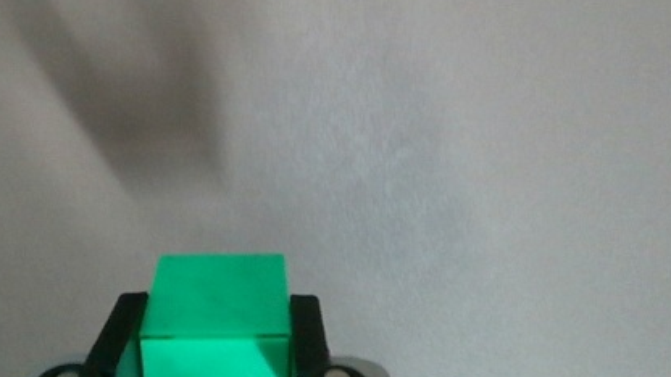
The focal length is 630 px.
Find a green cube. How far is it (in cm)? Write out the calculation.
Location: (215, 327)
Edges: (142, 354), (289, 350)
Size in the image = sqrt((289 - 142)^2 + (354 - 350)^2) = 147 px
Physical size ≈ 3.2 cm
Distance from the camera = focal length * physical size / size in the image = 630 * 3.2 / 147 = 13.7 cm
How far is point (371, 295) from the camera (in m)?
0.244
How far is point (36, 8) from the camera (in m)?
0.191
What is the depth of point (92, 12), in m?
0.193
